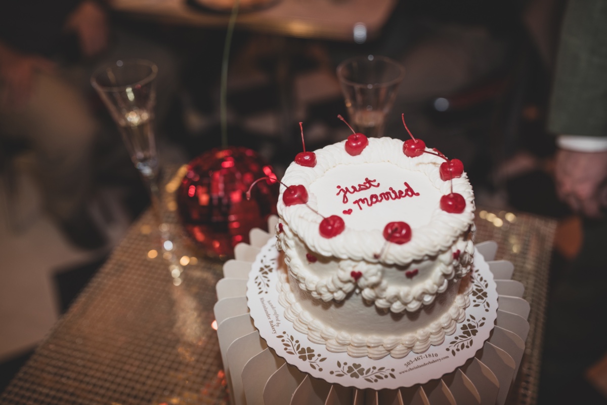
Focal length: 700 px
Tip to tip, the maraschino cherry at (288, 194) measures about 4.6 cm.
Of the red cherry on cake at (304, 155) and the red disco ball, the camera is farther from the red disco ball.
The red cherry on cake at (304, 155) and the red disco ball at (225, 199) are 12.7 cm apart.
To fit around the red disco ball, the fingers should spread 9.3 cm.
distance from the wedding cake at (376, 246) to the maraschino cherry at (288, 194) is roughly 8.5 cm
